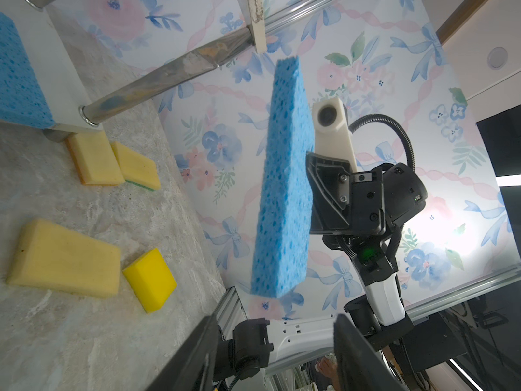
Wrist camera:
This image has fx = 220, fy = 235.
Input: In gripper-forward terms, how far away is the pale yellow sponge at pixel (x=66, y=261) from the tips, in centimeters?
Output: 14.9
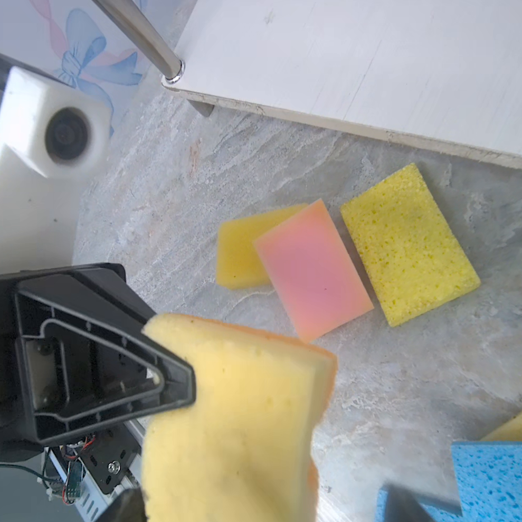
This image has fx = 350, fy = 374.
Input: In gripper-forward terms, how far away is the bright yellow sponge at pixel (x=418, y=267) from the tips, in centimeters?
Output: 22.1
